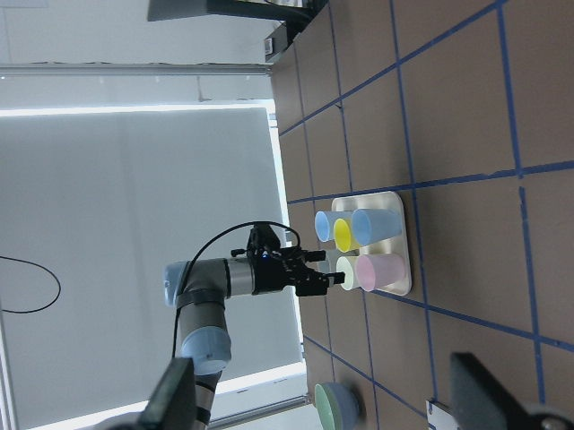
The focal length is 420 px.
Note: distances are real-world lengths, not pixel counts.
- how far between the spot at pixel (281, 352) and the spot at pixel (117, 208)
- I get 124.5 centimeters.
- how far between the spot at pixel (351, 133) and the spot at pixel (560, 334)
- I get 61.3 centimeters.
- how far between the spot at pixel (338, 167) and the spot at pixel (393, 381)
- I get 53.6 centimeters.
